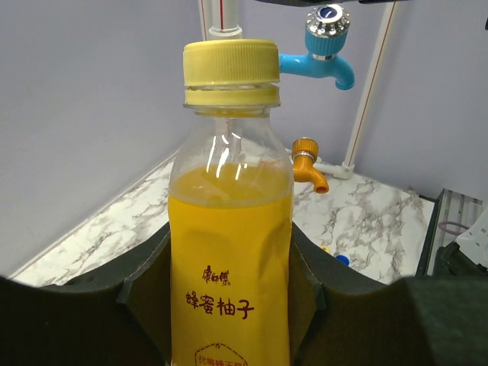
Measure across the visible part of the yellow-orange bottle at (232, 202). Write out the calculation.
Physical size ≈ 4.1 cm
Edges: (168, 202), (291, 202)
Apparent size = 291 - 168 = 123 px
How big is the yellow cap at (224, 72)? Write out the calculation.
Physical size ≈ 2.9 cm
Edges: (184, 74), (278, 71)
Apparent size = √((278 - 184)² + (74 - 71)²) = 94 px
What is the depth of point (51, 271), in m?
0.634
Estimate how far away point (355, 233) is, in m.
0.705
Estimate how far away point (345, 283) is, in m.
0.071
